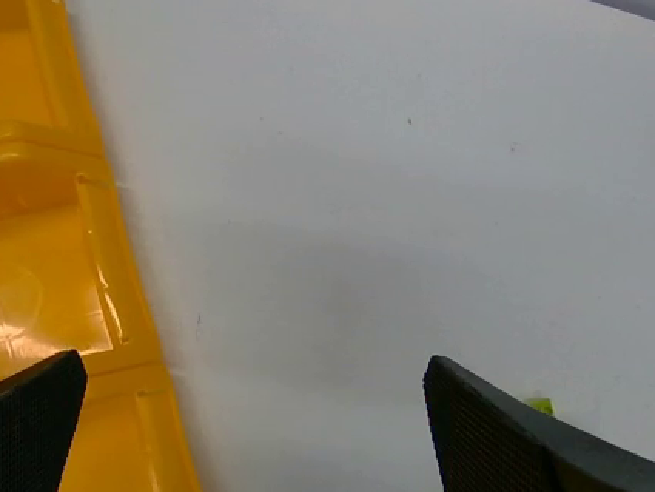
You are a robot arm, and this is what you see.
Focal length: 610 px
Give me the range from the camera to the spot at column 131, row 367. about 30.8 centimeters
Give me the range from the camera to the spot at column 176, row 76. about 40.3 centimeters
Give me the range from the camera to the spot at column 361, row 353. about 38.8 centimeters
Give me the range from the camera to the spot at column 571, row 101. about 48.3 centimeters
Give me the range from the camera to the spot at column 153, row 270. about 36.5 centimeters
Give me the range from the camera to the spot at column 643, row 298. about 45.6 centimeters
